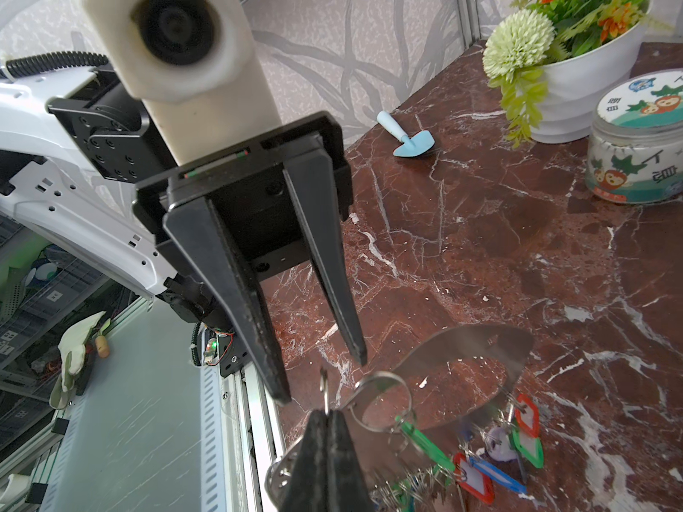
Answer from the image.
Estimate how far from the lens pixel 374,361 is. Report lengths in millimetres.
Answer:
357 millimetres, roughly.
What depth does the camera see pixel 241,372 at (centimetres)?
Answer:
I'd say 44.7 centimetres.
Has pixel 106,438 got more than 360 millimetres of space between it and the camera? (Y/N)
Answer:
Y
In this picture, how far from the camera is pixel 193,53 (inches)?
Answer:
Pixel 193,53 sits about 3.2 inches away.
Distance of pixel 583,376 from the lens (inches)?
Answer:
10.4 inches, roughly.
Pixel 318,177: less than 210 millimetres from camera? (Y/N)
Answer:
Y
